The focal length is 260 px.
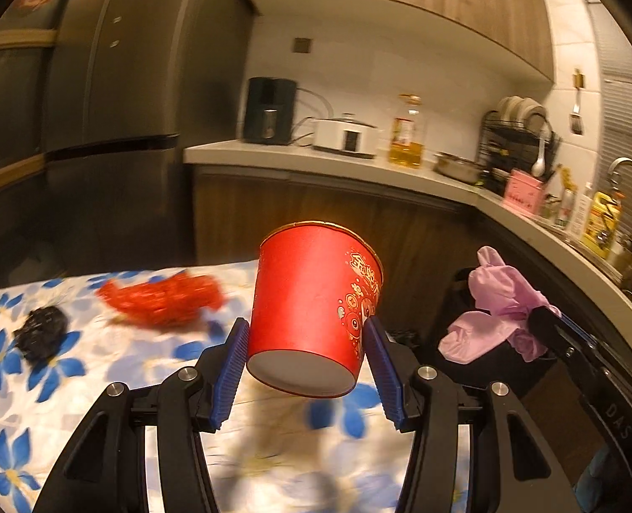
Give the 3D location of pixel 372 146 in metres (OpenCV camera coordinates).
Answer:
(0.236, -0.454, 0.990)

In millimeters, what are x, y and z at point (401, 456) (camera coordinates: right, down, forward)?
(80, 181, 175)

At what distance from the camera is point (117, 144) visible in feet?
1.871

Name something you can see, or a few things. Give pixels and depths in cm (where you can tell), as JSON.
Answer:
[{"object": "flowered tablecloth", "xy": [98, 389]}, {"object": "red crumpled wrapper", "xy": [161, 297], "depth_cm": 24.9}, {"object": "red paper cup", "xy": [313, 305], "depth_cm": 11.1}]

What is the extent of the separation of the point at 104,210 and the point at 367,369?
3.041 feet

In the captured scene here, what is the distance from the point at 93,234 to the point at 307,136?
3.316ft

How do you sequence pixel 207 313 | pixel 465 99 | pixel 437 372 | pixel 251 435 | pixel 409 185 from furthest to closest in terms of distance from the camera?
1. pixel 465 99
2. pixel 409 185
3. pixel 207 313
4. pixel 251 435
5. pixel 437 372

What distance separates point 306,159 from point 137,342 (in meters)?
0.657

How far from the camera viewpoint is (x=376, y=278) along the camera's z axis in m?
0.150

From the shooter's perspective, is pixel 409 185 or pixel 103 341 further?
pixel 409 185

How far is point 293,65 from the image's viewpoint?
3.405 ft

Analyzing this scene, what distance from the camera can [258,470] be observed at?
14.8cm

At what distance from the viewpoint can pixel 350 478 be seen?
0.502 feet

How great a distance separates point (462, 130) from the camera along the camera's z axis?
3.793 feet

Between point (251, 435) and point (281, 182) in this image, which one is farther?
point (281, 182)

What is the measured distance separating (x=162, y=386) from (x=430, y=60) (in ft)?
5.169

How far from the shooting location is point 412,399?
6.7cm

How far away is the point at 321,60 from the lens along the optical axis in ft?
3.365
